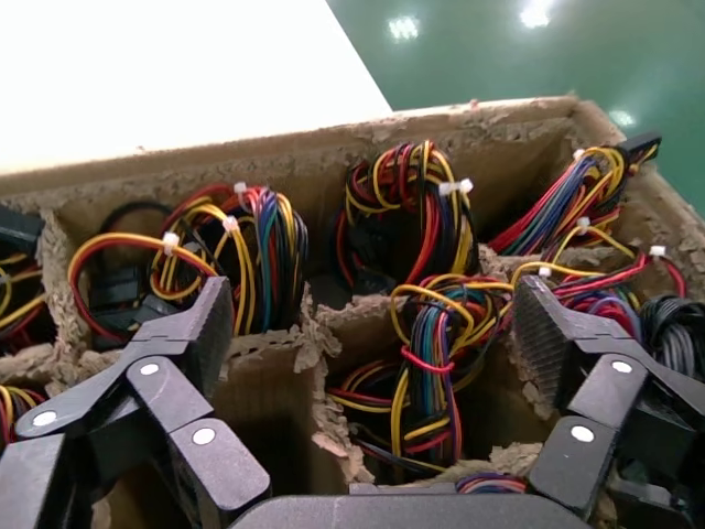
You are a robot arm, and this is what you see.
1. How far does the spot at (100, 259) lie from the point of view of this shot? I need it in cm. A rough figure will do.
22 cm.
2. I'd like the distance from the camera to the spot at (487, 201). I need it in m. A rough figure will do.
0.30 m.
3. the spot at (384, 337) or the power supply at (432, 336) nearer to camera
The power supply at (432, 336).
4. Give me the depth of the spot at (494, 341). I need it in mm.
215 mm.
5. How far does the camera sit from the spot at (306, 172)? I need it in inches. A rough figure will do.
10 in.
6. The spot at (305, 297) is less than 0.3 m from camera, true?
Yes.
